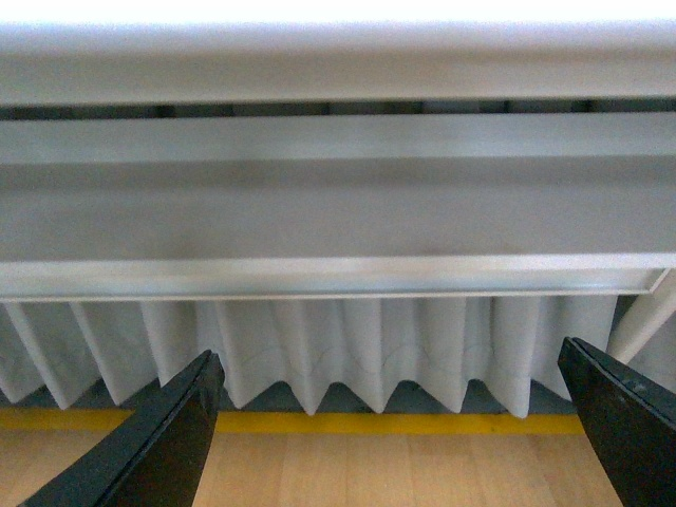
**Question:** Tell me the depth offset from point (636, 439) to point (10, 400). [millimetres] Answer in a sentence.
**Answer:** Relative to the camera, point (10, 400) is deeper than point (636, 439) by 743 millimeters.

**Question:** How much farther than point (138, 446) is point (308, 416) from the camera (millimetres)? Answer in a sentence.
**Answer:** The depth of point (308, 416) minus the depth of point (138, 446) comes out to 751 millimeters.

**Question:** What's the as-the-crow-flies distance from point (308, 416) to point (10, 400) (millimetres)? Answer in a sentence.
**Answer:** In the real scene, point (308, 416) and point (10, 400) are separated by 589 millimeters, point to point.

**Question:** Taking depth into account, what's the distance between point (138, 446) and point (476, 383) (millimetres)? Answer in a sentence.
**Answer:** The distance of point (138, 446) from point (476, 383) is about 895 millimeters.

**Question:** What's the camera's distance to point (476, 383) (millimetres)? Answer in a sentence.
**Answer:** Point (476, 383) has a depth from the camera of 871 millimeters.

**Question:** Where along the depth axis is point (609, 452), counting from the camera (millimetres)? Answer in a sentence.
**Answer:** In this image, the depth of point (609, 452) is roughly 82 millimeters.

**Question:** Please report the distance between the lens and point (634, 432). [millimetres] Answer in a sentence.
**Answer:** Point (634, 432) has a depth from the camera of 77 millimeters.

